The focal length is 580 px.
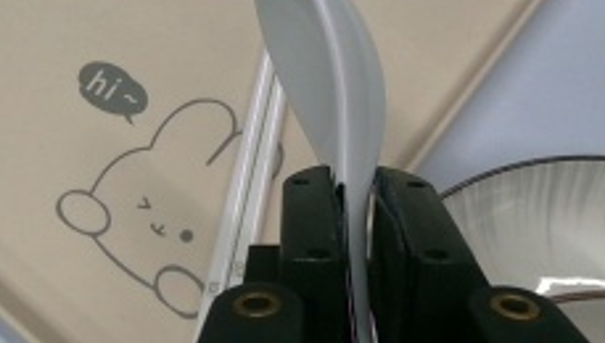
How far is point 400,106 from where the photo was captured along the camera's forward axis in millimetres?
221

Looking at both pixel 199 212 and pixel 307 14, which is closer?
pixel 307 14

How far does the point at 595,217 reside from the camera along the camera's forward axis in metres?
0.188

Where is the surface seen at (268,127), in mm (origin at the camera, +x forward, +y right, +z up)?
(218, -13, 16)

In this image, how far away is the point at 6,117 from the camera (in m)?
0.222

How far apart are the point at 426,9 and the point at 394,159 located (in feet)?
0.225

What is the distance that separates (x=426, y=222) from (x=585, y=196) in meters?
0.121

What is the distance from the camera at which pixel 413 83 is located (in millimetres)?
225

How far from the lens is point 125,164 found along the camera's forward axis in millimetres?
214

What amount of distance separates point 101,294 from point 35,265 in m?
0.027

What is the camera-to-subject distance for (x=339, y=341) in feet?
0.261

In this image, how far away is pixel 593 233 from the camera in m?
0.189

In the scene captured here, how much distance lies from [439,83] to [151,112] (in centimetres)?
11.2

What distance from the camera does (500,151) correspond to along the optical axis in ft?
0.708

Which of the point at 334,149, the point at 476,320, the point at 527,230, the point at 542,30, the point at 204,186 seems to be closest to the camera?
the point at 476,320

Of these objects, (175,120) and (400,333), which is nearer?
(400,333)

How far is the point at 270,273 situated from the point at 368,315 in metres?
0.019

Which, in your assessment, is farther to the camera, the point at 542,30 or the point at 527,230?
the point at 542,30

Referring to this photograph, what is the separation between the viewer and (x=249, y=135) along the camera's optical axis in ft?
0.711

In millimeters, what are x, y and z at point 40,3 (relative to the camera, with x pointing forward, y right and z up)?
(241, -109, 70)

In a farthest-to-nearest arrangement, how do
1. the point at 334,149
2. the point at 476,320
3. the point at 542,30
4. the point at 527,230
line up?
the point at 542,30
the point at 527,230
the point at 334,149
the point at 476,320

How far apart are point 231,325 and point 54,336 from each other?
0.148 meters

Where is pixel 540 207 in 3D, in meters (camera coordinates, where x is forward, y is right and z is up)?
(0.187, 0.078, -0.012)
